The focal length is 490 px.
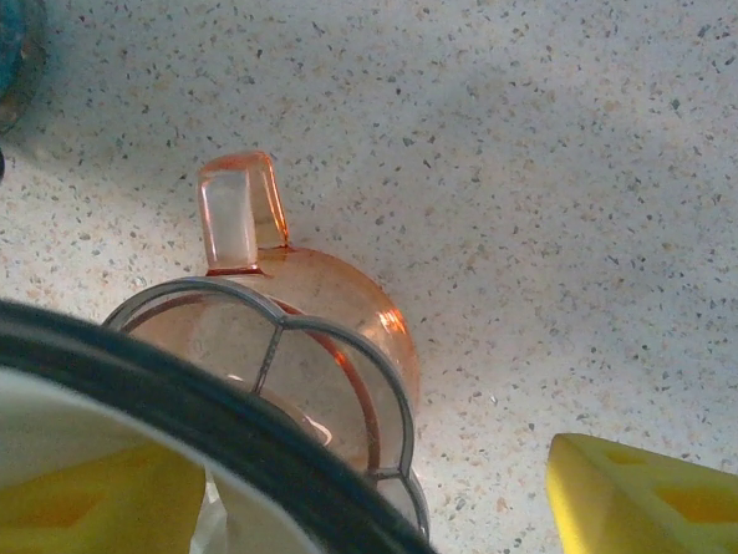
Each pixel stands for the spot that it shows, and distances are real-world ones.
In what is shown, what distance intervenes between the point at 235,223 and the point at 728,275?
196mm

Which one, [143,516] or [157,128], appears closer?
[143,516]

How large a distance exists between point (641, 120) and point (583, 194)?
0.128ft

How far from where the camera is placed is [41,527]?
6.2 cm

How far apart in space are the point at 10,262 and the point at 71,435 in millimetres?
177

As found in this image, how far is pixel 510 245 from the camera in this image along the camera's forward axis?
20.0cm

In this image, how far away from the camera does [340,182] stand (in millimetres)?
201

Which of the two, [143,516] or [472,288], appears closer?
[143,516]

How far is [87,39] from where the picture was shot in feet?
0.662

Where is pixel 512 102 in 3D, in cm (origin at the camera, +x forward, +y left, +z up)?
(20.0, -5.9, 7.1)

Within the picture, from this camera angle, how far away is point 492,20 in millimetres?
199

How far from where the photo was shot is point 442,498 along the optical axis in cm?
20.0

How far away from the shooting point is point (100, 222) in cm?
20.2

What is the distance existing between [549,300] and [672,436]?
0.249 feet

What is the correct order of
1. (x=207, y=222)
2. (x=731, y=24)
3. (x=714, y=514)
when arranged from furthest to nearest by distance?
(x=731, y=24), (x=207, y=222), (x=714, y=514)

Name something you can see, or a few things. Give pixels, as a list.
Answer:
- cone [279, 362]

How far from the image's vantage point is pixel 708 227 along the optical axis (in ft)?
0.651

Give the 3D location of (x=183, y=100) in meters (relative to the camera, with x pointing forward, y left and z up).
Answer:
(0.201, 0.077, 0.074)
